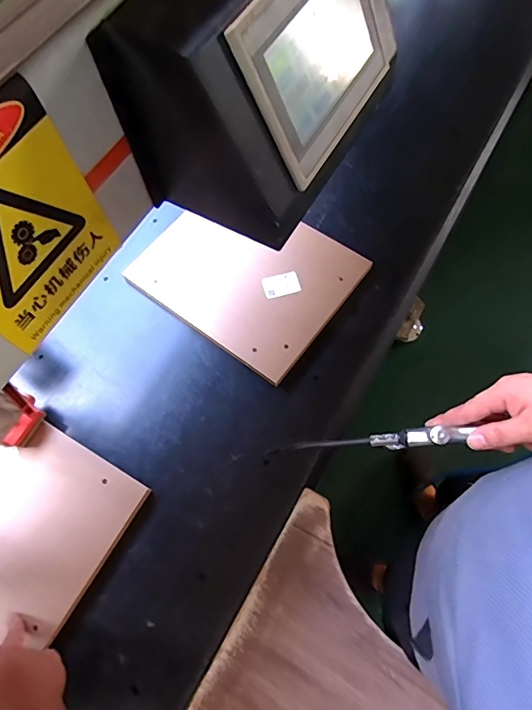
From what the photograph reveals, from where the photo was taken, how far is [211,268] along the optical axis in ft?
2.65

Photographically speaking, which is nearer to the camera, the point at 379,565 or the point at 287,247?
the point at 287,247

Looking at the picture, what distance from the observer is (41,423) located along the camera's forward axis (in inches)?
27.60

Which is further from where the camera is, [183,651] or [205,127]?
[183,651]

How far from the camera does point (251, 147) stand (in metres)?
0.38

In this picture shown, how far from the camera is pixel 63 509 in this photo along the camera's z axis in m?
0.65

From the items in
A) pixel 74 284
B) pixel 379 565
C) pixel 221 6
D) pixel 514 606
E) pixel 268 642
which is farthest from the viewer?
pixel 379 565

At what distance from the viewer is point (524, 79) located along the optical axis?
137.7cm

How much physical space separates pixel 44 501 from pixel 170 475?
7.24 inches

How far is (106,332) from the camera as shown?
31.13 inches

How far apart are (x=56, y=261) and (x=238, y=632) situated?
51.1 cm

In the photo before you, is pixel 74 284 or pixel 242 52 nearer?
pixel 242 52

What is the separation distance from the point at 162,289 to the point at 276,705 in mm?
629

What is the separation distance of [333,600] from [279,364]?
1.123ft

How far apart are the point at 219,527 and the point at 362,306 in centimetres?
43.3

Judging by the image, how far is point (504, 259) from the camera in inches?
72.82

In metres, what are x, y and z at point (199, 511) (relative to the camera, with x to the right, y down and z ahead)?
(-0.097, 0.228, 0.655)

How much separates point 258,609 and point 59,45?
64.4 centimetres

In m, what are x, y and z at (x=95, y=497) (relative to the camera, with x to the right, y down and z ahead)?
(-0.246, 0.207, 0.650)

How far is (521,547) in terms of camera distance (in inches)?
12.64

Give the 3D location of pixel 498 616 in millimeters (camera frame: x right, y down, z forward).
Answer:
(156, 176, 302)

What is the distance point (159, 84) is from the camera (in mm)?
362

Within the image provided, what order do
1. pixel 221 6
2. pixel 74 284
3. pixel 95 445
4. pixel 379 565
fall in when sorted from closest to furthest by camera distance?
pixel 221 6, pixel 74 284, pixel 95 445, pixel 379 565
